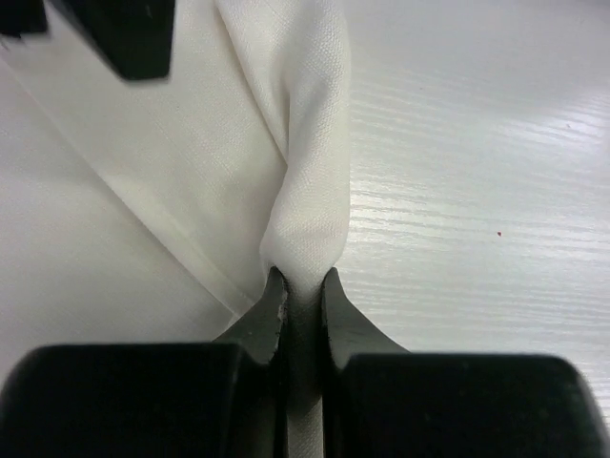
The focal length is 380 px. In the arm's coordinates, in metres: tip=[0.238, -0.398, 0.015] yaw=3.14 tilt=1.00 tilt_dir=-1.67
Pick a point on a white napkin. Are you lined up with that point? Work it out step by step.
White napkin: at (151, 196)
Going straight down, the gripper lands at: (306, 277)
Gap right in the image ≈ -0.061 m
Gap up in the image ≈ 0.033 m
Image right, in the arm's axes = (cos(yaw), sin(yaw)) = (cos(3.14), sin(3.14)) = (-1.000, 0.002)
Image up, in the arm's axes = (-sin(yaw), cos(yaw)) = (-0.002, -1.000)
Move = gap right × image right + gap up × image up = -0.061 × (-1.000, 0.002) + 0.033 × (-0.002, -1.000) = (0.061, -0.033) m
Goal = tip + move = (0.238, -0.398) + (0.061, -0.033) = (0.299, -0.431) m
Length of the move = √(0.061² + (-0.033)²) = 0.069 m
Lined up (within 0.02 m)? 0.069 ≥ 0.02, so no
